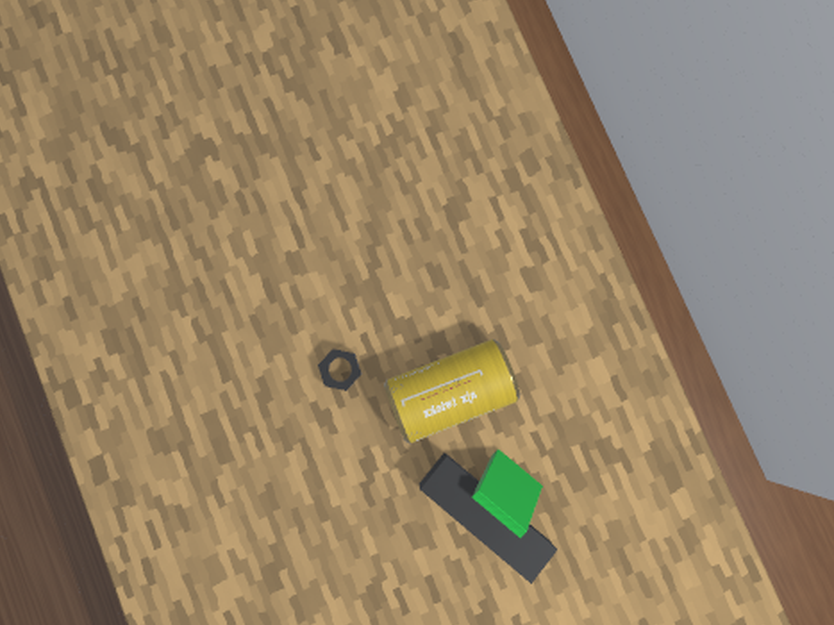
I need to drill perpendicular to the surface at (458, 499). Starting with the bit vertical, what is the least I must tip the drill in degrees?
0

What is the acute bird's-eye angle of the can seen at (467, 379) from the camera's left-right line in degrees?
21

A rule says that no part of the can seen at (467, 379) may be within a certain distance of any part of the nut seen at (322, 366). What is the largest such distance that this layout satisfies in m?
0.027

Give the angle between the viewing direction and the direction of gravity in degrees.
4

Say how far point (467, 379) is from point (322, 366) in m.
0.150

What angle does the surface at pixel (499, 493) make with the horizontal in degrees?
56

